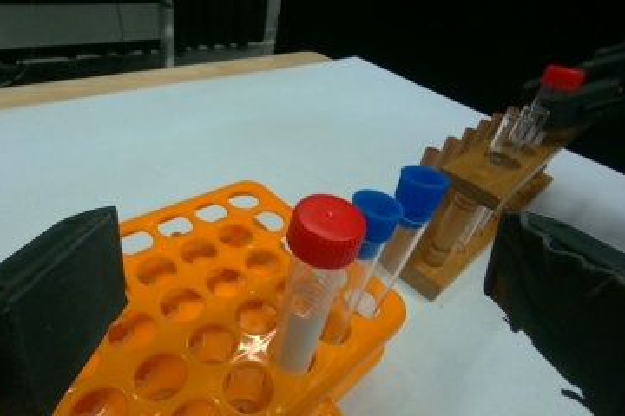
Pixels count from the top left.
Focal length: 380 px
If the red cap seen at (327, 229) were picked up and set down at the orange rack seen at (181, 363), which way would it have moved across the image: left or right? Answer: left
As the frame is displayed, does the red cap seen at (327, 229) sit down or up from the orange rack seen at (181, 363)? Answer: up
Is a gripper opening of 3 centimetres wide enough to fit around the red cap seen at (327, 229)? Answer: yes
